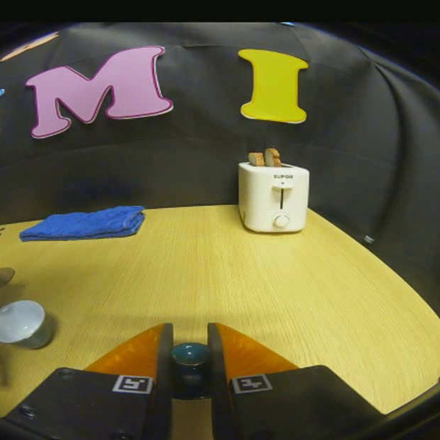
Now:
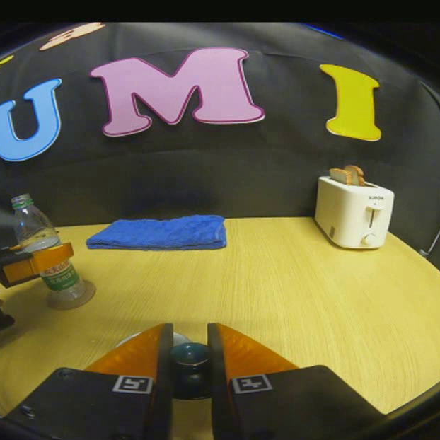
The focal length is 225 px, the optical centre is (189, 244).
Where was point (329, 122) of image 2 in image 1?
[243, 106]
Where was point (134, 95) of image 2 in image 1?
[57, 99]
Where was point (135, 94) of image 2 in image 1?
[58, 99]
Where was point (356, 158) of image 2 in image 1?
[279, 141]
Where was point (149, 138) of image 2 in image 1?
[71, 137]
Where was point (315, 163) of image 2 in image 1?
[233, 150]
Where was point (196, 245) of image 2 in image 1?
[106, 233]
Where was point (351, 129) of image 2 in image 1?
[269, 112]
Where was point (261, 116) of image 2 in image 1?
[169, 107]
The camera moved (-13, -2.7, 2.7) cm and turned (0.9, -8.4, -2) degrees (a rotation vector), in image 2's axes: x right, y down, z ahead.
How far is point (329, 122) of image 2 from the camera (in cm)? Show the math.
In image 1: (243, 106)
Lens distortion: too large to triangulate
Depth by eye ≈ 40.1 cm
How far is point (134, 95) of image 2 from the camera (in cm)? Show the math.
In image 1: (57, 99)
Lens distortion: too large to triangulate
Depth by eye ≈ 41.0 cm
